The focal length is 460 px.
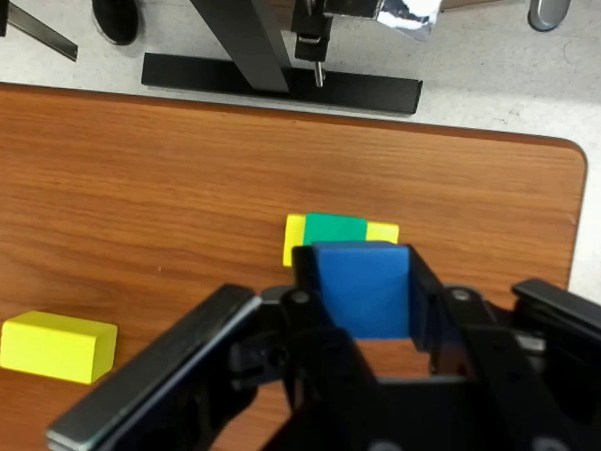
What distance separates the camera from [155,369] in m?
0.093

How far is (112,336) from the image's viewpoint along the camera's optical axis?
28.3 centimetres

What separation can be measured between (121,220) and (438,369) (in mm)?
230

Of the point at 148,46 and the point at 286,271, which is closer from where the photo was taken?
the point at 286,271

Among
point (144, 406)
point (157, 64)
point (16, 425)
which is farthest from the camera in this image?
point (157, 64)

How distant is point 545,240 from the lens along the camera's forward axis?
0.270 metres

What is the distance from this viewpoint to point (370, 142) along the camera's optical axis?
27.2cm

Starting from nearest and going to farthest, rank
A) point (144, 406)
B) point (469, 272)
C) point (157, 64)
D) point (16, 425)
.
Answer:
point (144, 406) < point (469, 272) < point (16, 425) < point (157, 64)

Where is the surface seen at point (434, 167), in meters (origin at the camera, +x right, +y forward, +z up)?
(0.078, 0.271, 0.034)

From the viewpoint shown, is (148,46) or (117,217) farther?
(148,46)

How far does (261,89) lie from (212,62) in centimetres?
14.1

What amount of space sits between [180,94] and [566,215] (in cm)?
90.9

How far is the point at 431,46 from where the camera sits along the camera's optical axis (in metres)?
0.995

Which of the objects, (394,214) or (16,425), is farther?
(16,425)

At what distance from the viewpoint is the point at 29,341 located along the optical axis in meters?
0.265

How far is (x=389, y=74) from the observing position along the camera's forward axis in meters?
1.006

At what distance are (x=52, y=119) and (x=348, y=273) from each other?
9.20 inches

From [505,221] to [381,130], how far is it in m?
0.088

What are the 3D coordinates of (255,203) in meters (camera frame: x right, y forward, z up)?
(-0.028, 0.278, 0.013)

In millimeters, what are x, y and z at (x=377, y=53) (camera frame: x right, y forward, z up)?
(167, 1004, 373)

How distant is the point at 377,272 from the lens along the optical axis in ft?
0.488

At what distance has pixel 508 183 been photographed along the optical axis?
0.270 m

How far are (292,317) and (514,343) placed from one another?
0.051m
